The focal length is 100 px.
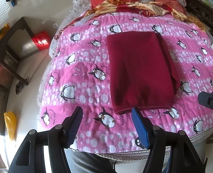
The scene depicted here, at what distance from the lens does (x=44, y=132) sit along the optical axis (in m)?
0.070

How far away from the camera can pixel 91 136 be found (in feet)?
0.685

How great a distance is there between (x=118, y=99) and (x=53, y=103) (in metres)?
0.197

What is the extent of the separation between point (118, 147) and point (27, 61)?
2.019 m

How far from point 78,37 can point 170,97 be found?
0.422 meters

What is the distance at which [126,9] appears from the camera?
0.377 meters

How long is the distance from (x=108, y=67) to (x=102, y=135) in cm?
20.1

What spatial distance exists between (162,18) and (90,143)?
0.638 metres

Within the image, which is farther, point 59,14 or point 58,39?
point 59,14

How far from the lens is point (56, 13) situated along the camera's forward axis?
91.4cm

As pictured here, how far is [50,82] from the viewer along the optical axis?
31.1 centimetres

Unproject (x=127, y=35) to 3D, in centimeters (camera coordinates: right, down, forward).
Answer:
(6.6, -16.3, 27.4)

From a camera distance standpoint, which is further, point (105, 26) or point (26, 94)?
point (26, 94)

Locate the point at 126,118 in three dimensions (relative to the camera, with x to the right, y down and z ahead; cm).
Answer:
(5.2, 8.3, 23.1)

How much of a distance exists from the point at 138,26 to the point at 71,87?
0.362 m

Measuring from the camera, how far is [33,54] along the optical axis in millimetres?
1386

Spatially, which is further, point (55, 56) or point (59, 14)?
point (59, 14)

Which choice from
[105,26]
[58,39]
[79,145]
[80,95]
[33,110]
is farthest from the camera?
[33,110]

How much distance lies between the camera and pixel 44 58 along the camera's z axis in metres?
1.244

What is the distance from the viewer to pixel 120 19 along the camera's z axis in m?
0.362

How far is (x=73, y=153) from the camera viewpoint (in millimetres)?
218

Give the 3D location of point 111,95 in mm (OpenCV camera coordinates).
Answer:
(12, 21, 225)

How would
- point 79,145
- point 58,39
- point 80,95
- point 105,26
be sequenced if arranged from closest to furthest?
point 79,145 < point 80,95 < point 105,26 < point 58,39
